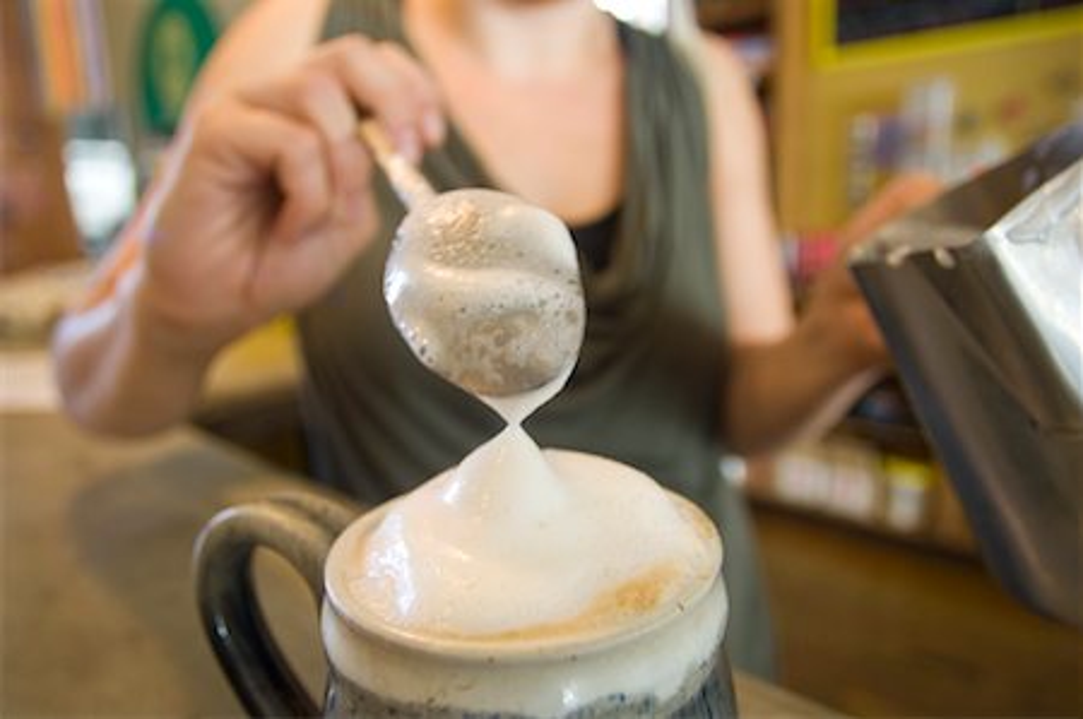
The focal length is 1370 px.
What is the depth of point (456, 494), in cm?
32.5
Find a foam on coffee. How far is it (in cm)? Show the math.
Location: (528, 547)
Edge pixels: (359, 561), (706, 532)
Apparent size = sqrt((706 - 359)^2 + (561 - 532)^2) = 348 px
Real size: about 8.0 cm
Distance from the camera = focal length * real size / apparent size = 1370 * 8.0 / 348 = 31.5 cm
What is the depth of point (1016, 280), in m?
0.33
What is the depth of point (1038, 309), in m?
0.33
